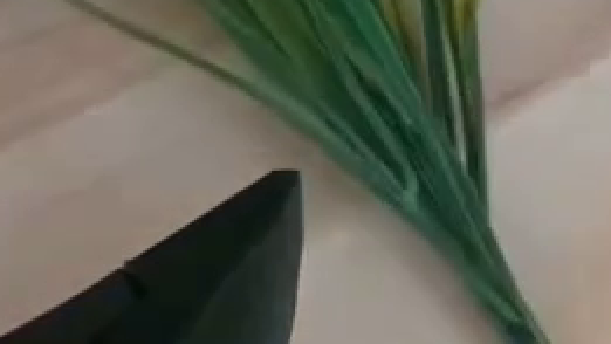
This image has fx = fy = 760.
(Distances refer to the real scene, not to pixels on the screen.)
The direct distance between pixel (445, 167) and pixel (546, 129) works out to 3 cm.
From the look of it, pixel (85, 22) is 15 cm from the camera.
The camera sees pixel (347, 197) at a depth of 16 cm.
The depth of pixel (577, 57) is 19 cm.
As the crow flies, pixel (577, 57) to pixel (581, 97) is 1 cm.
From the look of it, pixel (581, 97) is 19 cm from the camera.
